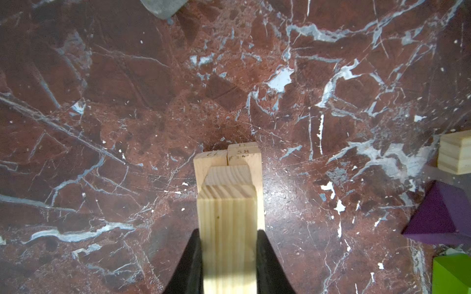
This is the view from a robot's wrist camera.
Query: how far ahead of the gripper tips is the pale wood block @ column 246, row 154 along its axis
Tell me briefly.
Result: Roughly 43 millimetres.
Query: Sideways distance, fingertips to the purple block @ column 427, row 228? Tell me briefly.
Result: Probably 171 millimetres to the right.
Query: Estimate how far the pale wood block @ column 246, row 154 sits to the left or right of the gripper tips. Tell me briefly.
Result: Something like 10 millimetres to the right.
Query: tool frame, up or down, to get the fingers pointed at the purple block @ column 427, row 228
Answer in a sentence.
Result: Move the gripper down.
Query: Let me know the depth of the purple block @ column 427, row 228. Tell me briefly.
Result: Roughly 145 millimetres.
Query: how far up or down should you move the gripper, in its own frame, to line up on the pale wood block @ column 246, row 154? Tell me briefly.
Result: Roughly 29 millimetres up.
